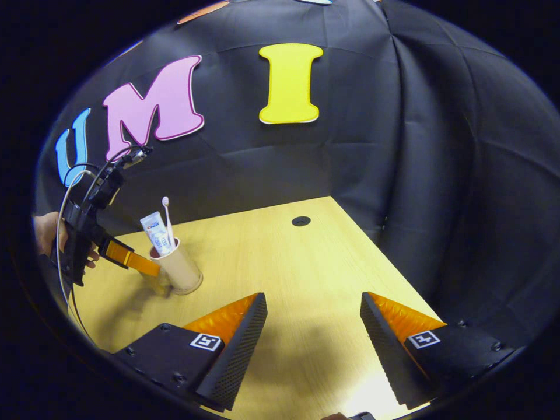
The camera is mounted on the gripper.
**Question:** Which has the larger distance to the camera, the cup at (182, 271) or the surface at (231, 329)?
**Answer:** The cup at (182, 271) is more distant.

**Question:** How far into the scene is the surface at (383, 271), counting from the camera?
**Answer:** Looks like 0.286 meters.

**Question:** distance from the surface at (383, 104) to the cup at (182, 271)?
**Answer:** Estimated: 0.741 meters.

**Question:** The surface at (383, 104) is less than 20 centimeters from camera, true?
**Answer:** No

